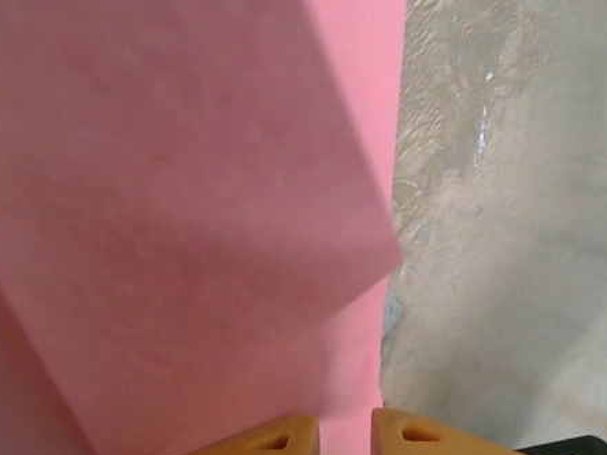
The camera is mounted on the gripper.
Checking: how far is the point at [467, 389] from the pink paper at [150, 187], in centimeters? -> 11.8 cm or so.
Checking: how far is the point at [189, 400] from the point at [402, 225], in centimeters? -> 4.9 cm or so.
Checking: how far is the point at [336, 107] from the point at [524, 414], in centimeters? -> 16.9 cm or so.
Checking: how far is the point at [295, 236] from the point at [103, 417], in centimeters? -> 3.5 cm or so.
So how far away from us is the pink paper at [150, 187] in this picture, in centimeters? -> 6.1 cm or so.
Farther one, the point at [336, 107] or the point at [524, 414]? -> The point at [524, 414], by depth.
Camera-wise, the point at [467, 389] or the point at [295, 236], which is closer? -> The point at [295, 236] sits closer.
At what distance from the camera does the point at [189, 400] appear, in centimeters? -> Close to 7.4 cm.
